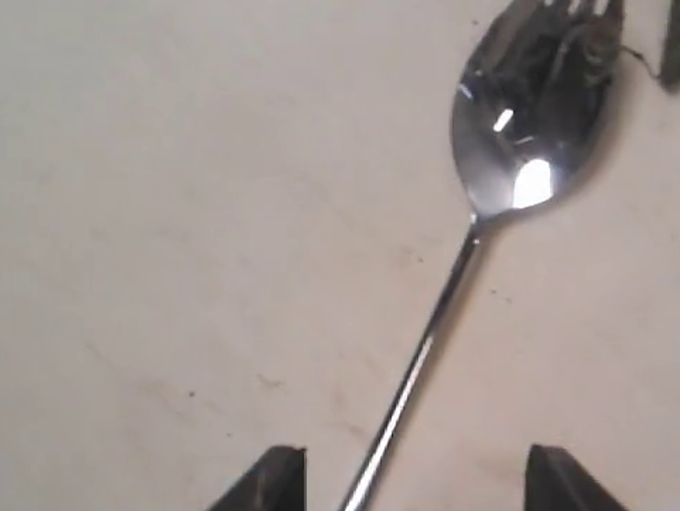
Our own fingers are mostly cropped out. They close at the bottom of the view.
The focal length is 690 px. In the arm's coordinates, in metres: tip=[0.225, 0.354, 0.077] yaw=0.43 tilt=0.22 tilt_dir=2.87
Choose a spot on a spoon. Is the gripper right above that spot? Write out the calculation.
Spoon: at (437, 312)
Where the gripper would land: (462, 359)
Error right in the image ~ -0.008 m
Error up in the image ~ 0.013 m
Image right, in the arm's axes = (cos(yaw), sin(yaw)) = (cos(0.43), sin(0.43)) = (0.909, 0.417)
Image up, in the arm's axes = (-sin(yaw), cos(yaw)) = (-0.417, 0.909)
Move = error right * image right + error up * image up = -0.008 * (0.909, 0.417) + 0.013 * (-0.417, 0.909) = (-0.013, 0.008) m
New position = tip + move = (0.225, 0.354) + (-0.013, 0.008) = (0.212, 0.362) m
Distance to move = sqrt((-0.013)**2 + 0.008**2) = 0.015 m
Lined up (within 0.02 m)? 0.015 < 0.02, so yes
